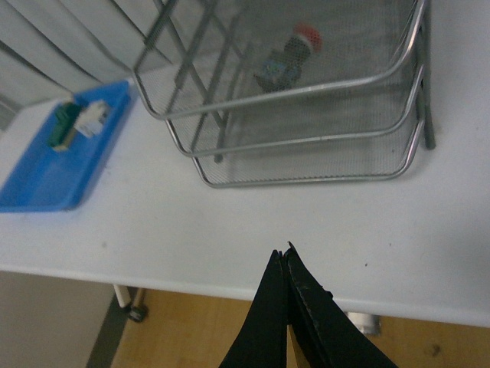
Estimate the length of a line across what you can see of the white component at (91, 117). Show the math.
True span: about 8.3 cm
Opposite edges: (83, 135), (101, 100)
Apparent span = sqrt((101 - 83)^2 + (135 - 100)^2) = 39 px
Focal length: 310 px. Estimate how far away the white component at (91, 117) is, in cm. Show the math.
Depth = focal length * true span / apparent span = 310 * 8.3 / 39 = 66.0 cm
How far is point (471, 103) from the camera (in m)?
0.329
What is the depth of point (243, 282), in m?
0.342
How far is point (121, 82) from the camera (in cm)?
64.1
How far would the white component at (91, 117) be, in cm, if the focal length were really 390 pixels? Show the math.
Depth = focal length * true span / apparent span = 390 * 8.3 / 39 = 83.0 cm
